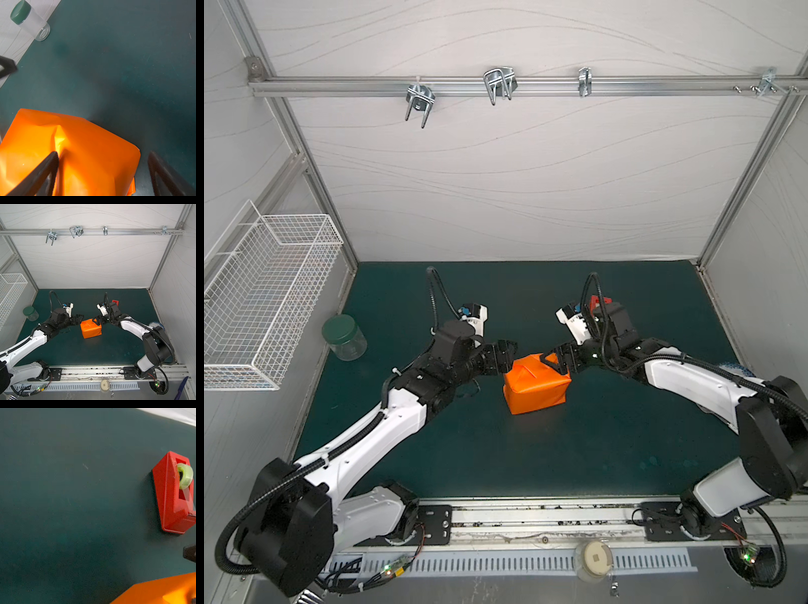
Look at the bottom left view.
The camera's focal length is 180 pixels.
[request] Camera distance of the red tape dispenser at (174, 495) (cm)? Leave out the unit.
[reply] 35.8
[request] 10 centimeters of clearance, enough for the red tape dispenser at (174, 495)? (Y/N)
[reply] Y
